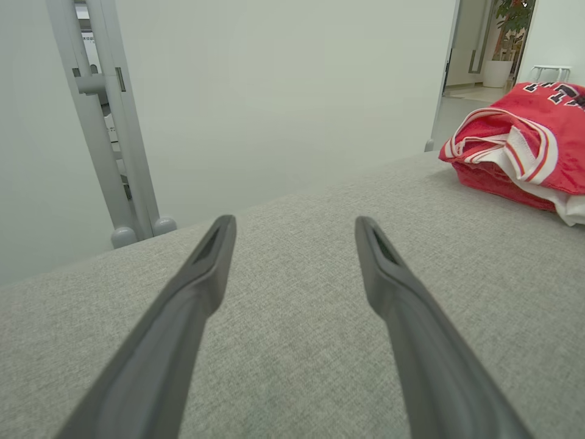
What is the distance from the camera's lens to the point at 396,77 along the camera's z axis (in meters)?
0.785

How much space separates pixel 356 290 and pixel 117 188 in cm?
46.9

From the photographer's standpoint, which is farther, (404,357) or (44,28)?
(44,28)

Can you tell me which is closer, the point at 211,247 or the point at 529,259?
the point at 211,247

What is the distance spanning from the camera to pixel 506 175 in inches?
11.75

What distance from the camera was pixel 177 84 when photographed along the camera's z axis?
1.575 ft

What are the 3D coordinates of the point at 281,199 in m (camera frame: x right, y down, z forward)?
(-0.011, -0.023, 0.332)

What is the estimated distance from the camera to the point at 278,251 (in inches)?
9.09

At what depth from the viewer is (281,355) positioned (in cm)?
14.8

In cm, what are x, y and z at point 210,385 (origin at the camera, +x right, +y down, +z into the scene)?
(-3.6, 7.5, 13.4)

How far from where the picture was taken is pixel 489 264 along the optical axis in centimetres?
21.3

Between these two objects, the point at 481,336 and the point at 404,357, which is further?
the point at 481,336

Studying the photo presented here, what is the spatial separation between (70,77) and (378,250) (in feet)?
1.675

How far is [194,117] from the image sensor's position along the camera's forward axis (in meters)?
0.517

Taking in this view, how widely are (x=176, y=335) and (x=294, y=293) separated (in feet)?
0.417

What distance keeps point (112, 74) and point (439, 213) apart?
0.481 meters

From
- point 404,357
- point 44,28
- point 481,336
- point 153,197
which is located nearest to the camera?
point 404,357

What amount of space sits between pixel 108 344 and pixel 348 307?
132mm

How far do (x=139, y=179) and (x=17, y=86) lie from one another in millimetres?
203

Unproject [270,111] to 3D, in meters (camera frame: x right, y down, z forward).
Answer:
(-0.044, -0.222, 0.602)

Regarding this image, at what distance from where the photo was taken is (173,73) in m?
0.470

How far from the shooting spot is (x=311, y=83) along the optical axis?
634mm

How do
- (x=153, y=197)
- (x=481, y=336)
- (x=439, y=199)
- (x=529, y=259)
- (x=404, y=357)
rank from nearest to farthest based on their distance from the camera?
(x=404, y=357), (x=481, y=336), (x=529, y=259), (x=439, y=199), (x=153, y=197)
